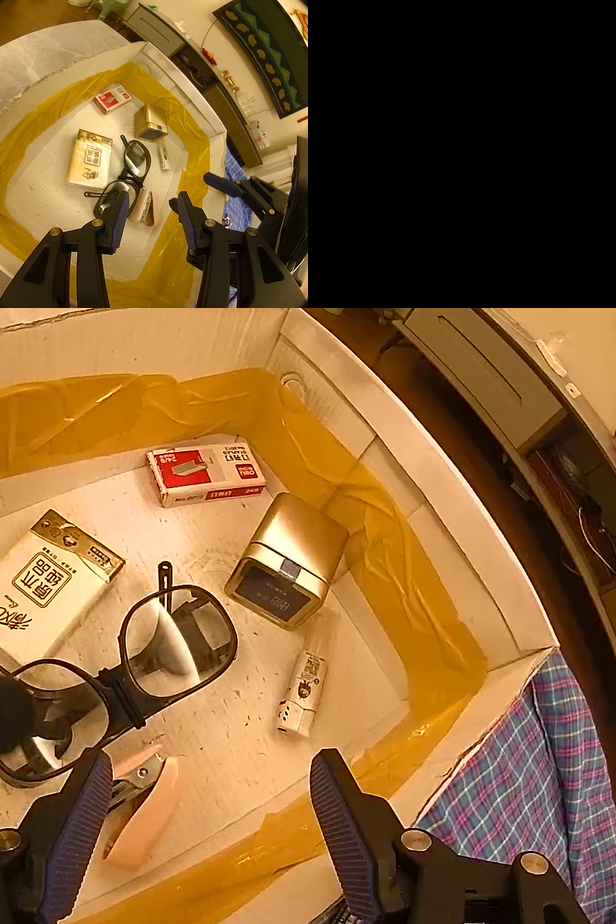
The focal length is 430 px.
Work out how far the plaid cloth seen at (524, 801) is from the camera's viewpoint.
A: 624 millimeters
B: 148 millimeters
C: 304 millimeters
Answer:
C: 304 millimeters
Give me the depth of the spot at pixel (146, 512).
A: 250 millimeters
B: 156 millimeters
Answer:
A: 250 millimeters
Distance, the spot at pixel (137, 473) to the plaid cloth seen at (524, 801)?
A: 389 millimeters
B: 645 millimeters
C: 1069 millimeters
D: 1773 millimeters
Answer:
A: 389 millimeters
